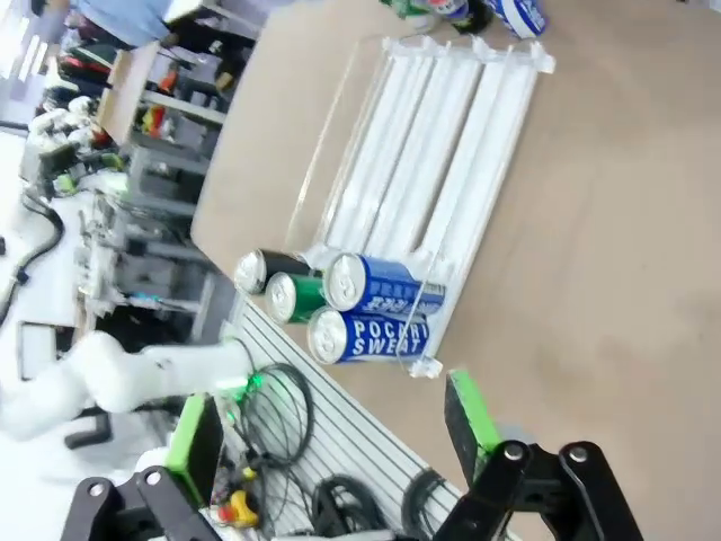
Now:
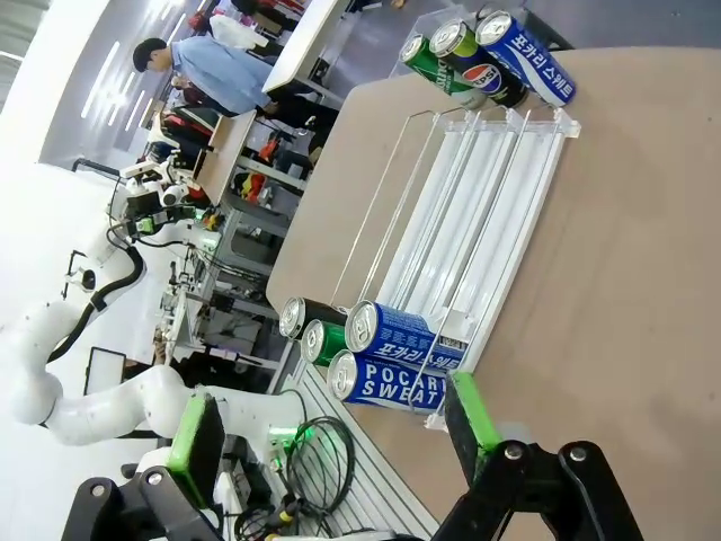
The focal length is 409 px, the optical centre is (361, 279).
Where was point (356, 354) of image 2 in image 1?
[343, 312]
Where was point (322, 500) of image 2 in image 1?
[285, 451]
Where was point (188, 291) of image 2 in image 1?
[99, 239]
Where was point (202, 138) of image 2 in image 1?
[100, 76]
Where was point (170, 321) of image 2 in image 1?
[86, 275]
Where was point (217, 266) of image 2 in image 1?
[127, 209]
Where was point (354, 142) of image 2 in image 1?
[281, 69]
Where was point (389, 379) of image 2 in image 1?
[376, 333]
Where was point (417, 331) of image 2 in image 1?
[402, 281]
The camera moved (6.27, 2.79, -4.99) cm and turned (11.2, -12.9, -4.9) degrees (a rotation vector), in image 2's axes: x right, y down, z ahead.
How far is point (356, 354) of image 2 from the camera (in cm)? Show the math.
Match in image 1: (343, 312)
Lens distortion: small
Without the rotation = (343, 312) rotated by (-11.2, 12.9, 4.9) degrees = (431, 399)
Parallax in x = 431 − 356 = 75 px
Pixels from centre = 431 − 361 = 70 px
Depth = (focal length × move right − pixels from centre × move ahead) / parallax = (409 × 6.27 − 70 × (-4.99)) / 75 = (2564.43 − (-349.3)) / 75 = 2913.73 / 75 = 38.8 cm
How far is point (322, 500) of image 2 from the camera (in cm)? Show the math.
Match in image 1: (285, 451)
Lens distortion: too large to triangulate
Depth by eye ≈ 82.6 cm
